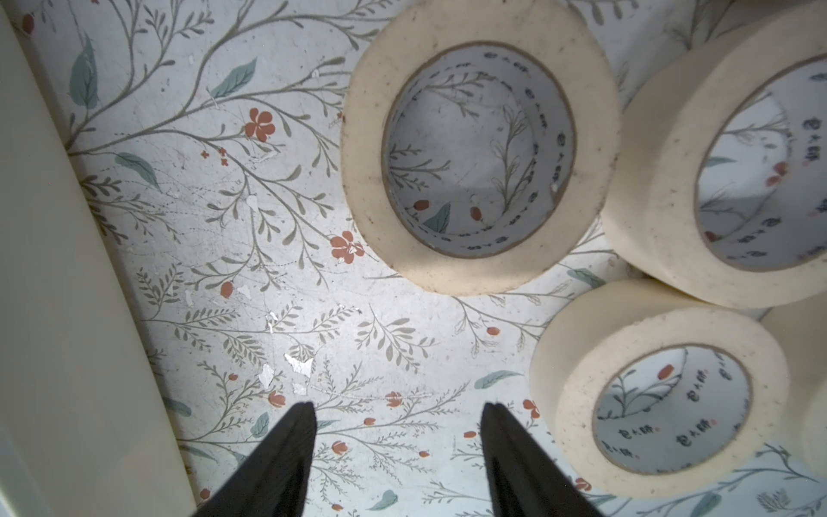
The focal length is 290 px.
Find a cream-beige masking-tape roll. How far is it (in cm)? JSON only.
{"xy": [659, 381], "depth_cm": 19.5}
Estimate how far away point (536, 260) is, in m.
0.134
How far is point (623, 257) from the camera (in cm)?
16.9
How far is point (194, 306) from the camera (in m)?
0.184
